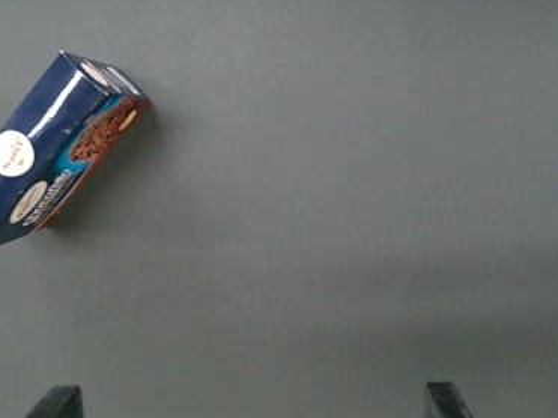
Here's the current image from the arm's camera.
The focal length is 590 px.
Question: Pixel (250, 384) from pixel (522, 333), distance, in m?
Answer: 0.259 meters.

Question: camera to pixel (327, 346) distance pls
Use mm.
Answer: 546 millimeters.

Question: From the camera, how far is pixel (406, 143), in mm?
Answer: 515 millimeters.

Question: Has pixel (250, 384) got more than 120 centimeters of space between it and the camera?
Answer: No.

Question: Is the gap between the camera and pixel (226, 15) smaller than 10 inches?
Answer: No.

